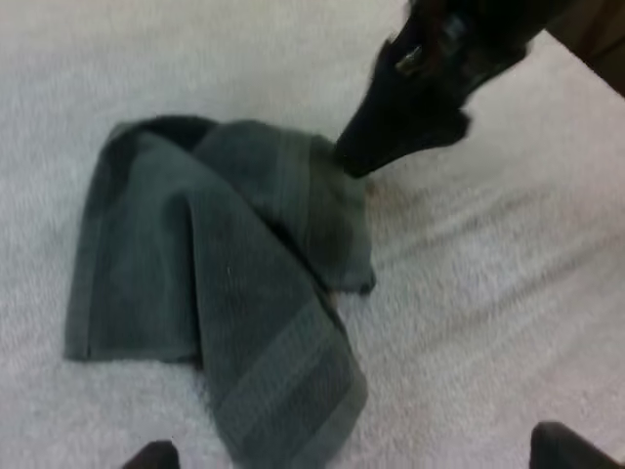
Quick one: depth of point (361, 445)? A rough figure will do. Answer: Roughly 38 centimetres
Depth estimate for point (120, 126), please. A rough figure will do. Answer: Roughly 48 centimetres
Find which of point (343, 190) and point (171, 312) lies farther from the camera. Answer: Point (343, 190)
